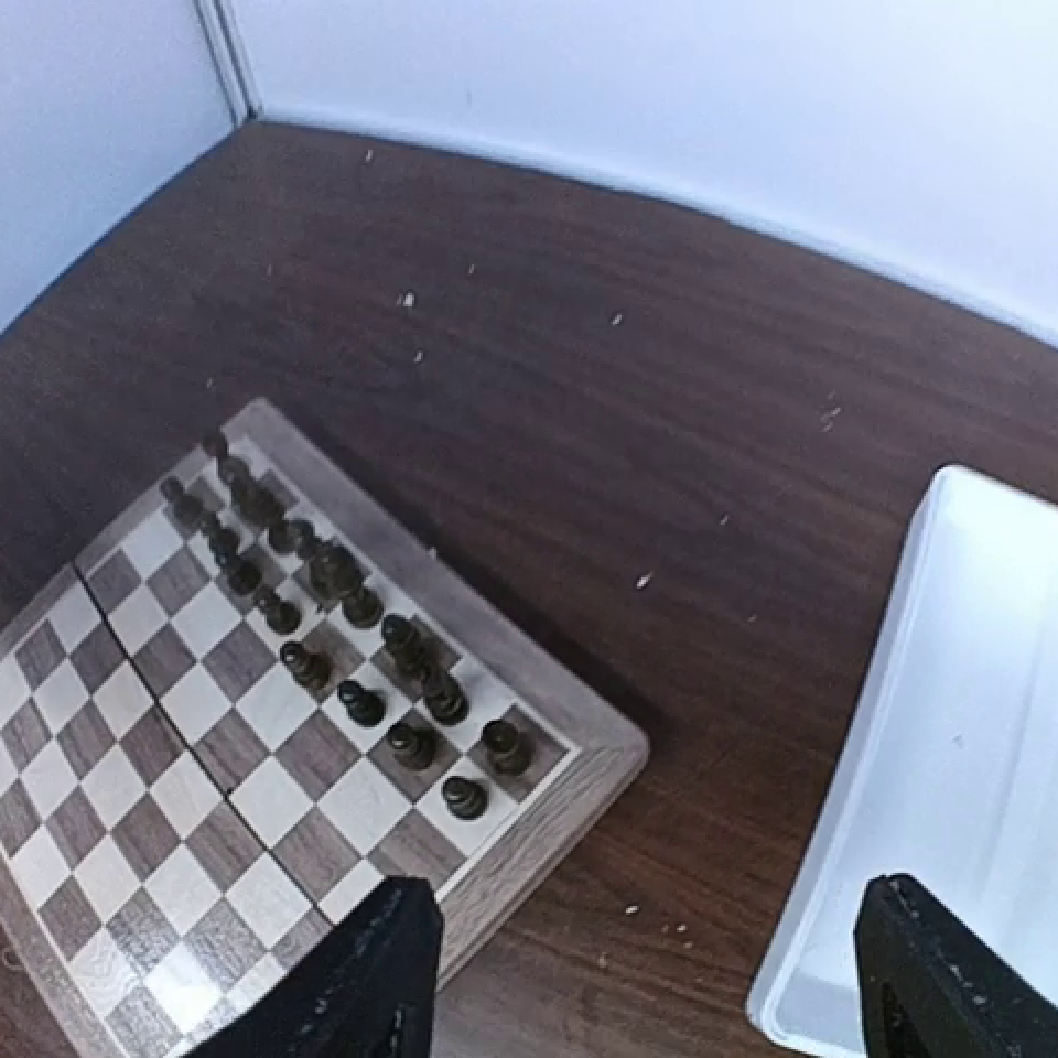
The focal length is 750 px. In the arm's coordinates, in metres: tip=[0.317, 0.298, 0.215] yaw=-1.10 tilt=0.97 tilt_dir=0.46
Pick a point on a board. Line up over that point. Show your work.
Board: pixel (175, 816)
Where the gripper would land: (644, 935)
Error right in the image ≈ -0.201 m
Error up in the image ≈ 0.032 m
Image right, in the arm's axes = (cos(yaw), sin(yaw)) = (cos(-1.10), sin(-1.10)) = (0.454, -0.891)
Image up, in the arm's axes = (-sin(yaw), cos(yaw)) = (0.891, 0.454)
Move = error right × image right + error up × image up = -0.201 × (0.454, -0.891) + 0.032 × (0.891, 0.454) = (-0.063, 0.194) m
Target = tip + move = (0.317, 0.298) + (-0.063, 0.194) = (0.254, 0.492) m
Distance to move = √((-0.063)² + 0.194²) = 0.204 m
Already lined up (within 0.02 m)? 0.204 ≥ 0.02, so no
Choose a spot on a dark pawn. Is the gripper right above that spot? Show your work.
Dark pawn: pixel (463, 794)
Where the gripper would land: (644, 935)
Error right in the image ≈ -0.068 m
Error up in the image ≈ 0.053 m
Image right, in the arm's axes = (cos(yaw), sin(yaw)) = (cos(-1.10), sin(-1.10)) = (0.454, -0.891)
Image up, in the arm's axes = (-sin(yaw), cos(yaw)) = (0.891, 0.454)
Move = error right × image right + error up × image up = -0.068 × (0.454, -0.891) + 0.053 × (0.891, 0.454) = (0.016, 0.085) m
Target = tip + move = (0.317, 0.298) + (0.016, 0.085) = (0.333, 0.383) m
Distance to move = √(0.016² + 0.085²) = 0.086 m
Lined up (within 0.02 m)? 0.086 ≥ 0.02, so no
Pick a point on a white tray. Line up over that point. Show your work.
White tray: pixel (1052, 660)
Where the gripper would land: (644, 935)
Error right in the image ≈ 0.206 m
Error up in the image ≈ 0.111 m
Image right, in the arm's axes = (cos(yaw), sin(yaw)) = (cos(-1.10), sin(-1.10)) = (0.454, -0.891)
Image up, in the arm's axes = (-sin(yaw), cos(yaw)) = (0.891, 0.454)
Move = error right × image right + error up × image up = 0.206 × (0.454, -0.891) + 0.111 × (0.891, 0.454) = (0.192, -0.133) m
Target = tip + move = (0.317, 0.298) + (0.192, -0.133) = (0.509, 0.165) m
Distance to move = √(0.192² + (-0.133)²) = 0.234 m
Already lined up (within 0.02 m)? 0.234 ≥ 0.02, so no
